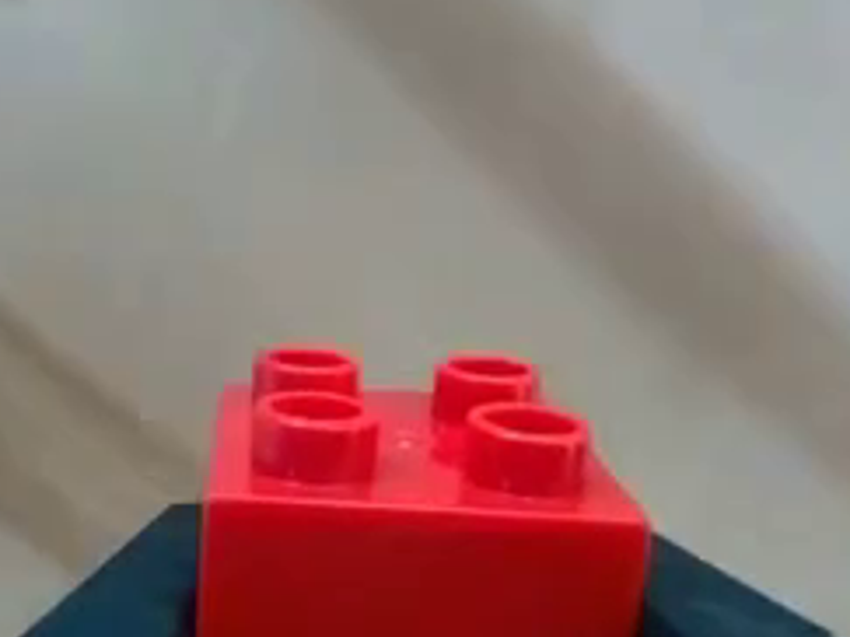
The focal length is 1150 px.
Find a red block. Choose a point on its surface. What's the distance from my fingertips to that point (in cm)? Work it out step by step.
Where the fingertips would meet: at (414, 566), depth ≈ 10.9 cm
Red block: at (421, 530), depth ≈ 8.2 cm
Ahead = object depth - fingertip depth = 8.2 - 10.9 = -2.7 cm
Right of the fingertips ≈ -0.2 cm
Down from the fingertips ≈ -0.7 cm
Straight-line distance = sqrt(ahead^2 + right^2 + down^2) = sqrt((-2.7)^2 + (-0.2)^2 + (-0.7)^2) = 2.8 cm
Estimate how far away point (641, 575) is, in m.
0.084
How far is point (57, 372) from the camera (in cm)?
15.4
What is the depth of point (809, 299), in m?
0.149
